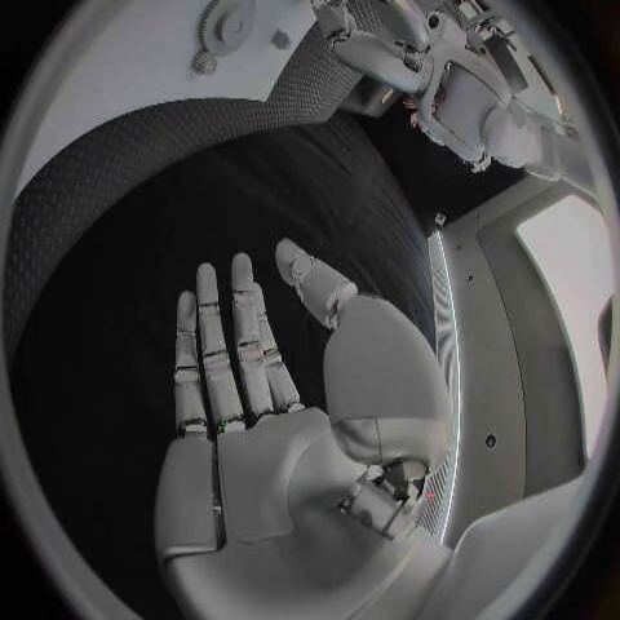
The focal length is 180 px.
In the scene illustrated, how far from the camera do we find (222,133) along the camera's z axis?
20.6 centimetres

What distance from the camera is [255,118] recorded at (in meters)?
0.237

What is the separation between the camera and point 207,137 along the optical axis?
184 millimetres

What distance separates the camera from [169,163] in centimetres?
15.7
